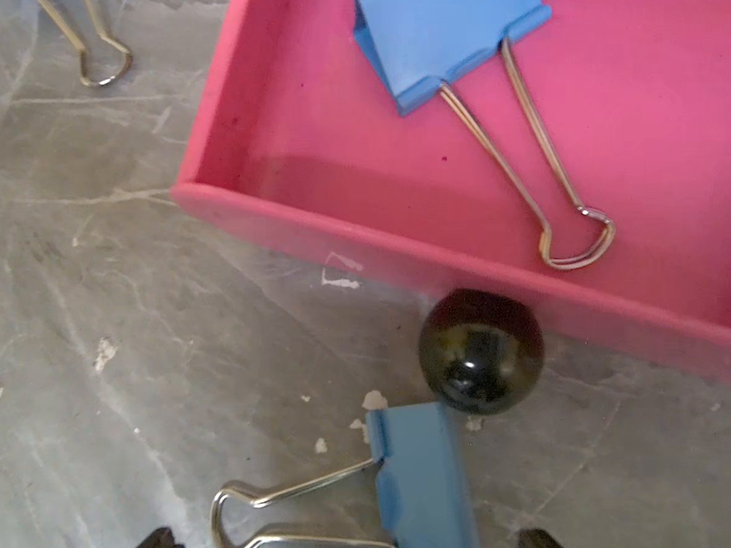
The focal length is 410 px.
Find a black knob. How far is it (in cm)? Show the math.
Location: (482, 350)
Edge pixels: (420, 333), (539, 373)
Apparent size = sqrt((539 - 420)**2 + (373 - 333)**2) = 126 px
True size ~ 2.9 cm
Distance from the camera = focal length * true size / apparent size = 410 * 2.9 / 126 = 9.4 cm
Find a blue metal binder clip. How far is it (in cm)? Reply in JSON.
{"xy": [429, 541], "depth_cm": 11.7}
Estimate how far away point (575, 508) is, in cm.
12.2
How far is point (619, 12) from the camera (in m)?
0.13
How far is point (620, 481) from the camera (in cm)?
12.2
